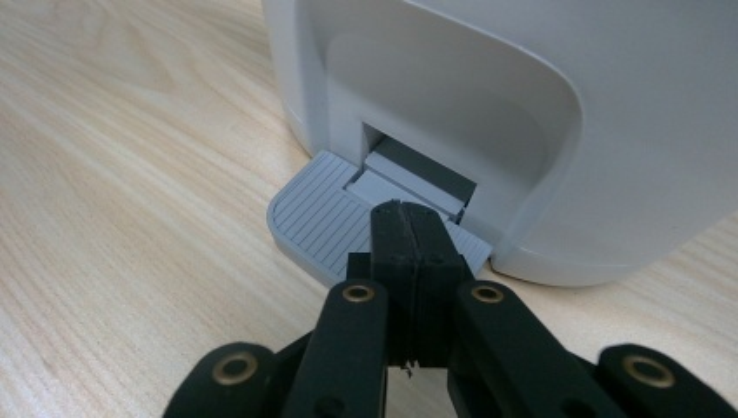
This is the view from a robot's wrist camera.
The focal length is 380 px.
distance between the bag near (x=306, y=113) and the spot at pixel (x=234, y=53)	Can't see any bag
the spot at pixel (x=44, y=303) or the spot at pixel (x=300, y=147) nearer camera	The spot at pixel (x=44, y=303)
